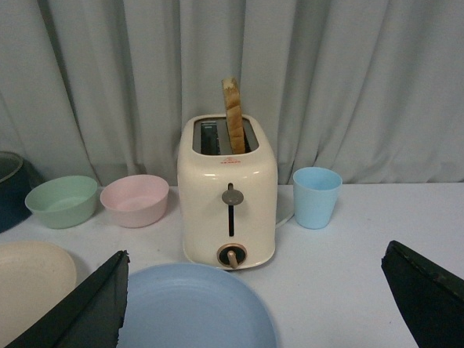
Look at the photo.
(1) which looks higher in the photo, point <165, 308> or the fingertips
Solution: The fingertips are higher in the photo.
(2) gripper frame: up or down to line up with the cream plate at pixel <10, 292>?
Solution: It's down in the gripper's frame.
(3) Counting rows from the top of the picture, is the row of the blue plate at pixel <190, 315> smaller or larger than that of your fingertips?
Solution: The row number is larger for the blue plate at pixel <190, 315>.
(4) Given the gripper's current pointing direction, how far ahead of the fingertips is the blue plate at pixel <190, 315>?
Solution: Approximately 165 millimetres.
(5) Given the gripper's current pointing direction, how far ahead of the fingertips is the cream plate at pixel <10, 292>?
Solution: Approximately 203 millimetres.
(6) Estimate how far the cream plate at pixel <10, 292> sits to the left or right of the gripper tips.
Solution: Just about 283 millimetres left.
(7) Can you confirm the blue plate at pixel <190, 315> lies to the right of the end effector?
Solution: No.
